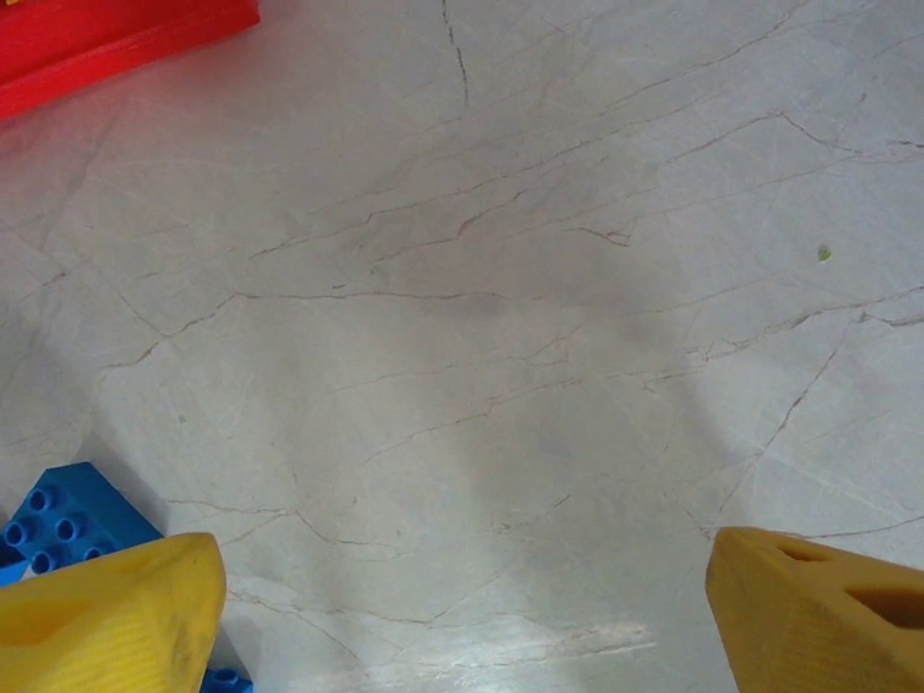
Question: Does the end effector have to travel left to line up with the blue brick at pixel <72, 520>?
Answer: yes

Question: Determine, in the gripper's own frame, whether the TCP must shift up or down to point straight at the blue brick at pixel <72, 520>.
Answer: down

